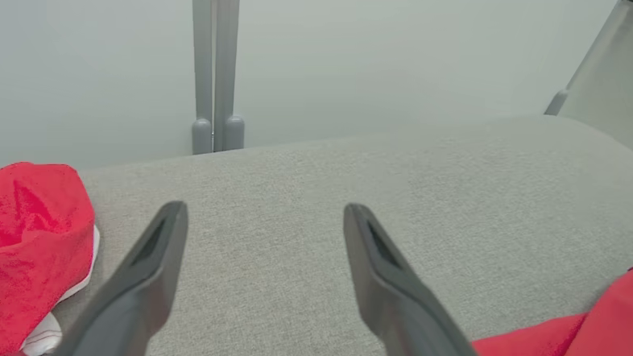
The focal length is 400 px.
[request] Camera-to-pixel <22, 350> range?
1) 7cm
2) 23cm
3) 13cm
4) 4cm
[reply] 2
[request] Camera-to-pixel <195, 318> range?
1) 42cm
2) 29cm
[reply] 2
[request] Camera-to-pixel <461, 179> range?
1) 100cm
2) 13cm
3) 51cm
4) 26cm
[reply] 3
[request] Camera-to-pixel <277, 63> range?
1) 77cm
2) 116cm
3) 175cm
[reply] 1
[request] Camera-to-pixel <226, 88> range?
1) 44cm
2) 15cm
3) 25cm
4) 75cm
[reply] 4
